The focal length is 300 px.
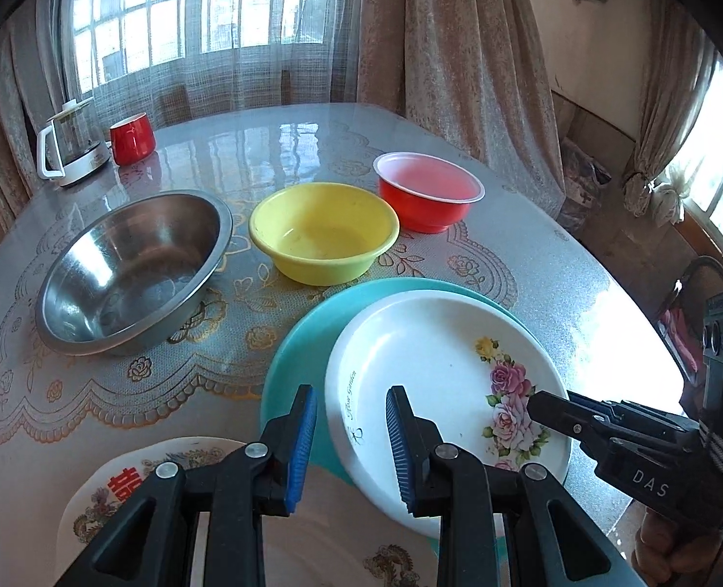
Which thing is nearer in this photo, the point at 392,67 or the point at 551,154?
the point at 392,67

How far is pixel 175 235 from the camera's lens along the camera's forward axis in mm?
224

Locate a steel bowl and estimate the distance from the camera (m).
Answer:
[133, 272], 0.215 m

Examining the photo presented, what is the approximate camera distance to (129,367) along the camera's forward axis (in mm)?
161

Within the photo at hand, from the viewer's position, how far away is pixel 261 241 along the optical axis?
19.8 centimetres

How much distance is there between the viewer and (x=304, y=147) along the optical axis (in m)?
0.441

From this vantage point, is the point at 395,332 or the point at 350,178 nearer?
the point at 395,332

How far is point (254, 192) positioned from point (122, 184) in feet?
0.872

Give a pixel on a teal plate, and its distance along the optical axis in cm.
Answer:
(298, 345), 17.9 cm

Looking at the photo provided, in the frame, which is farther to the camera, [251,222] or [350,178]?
[350,178]

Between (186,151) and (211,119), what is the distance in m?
0.248

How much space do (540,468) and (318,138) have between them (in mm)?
539

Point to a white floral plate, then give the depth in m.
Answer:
(431, 363), 0.178 m

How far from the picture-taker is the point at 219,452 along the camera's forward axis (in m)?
0.106

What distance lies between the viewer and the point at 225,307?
20.8 cm

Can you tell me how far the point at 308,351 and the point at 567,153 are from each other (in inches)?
84.96

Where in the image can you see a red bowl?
[425,192]

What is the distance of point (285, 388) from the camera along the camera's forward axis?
16.0 centimetres

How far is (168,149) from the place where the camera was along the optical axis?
1.450 ft

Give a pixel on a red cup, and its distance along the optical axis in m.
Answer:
(132, 138), 0.364 m

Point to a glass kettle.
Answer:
[73,139]

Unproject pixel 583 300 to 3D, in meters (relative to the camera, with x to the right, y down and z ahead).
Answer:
(0.250, 0.002, 0.269)

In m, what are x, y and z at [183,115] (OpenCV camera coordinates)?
(-0.602, -0.633, 0.762)
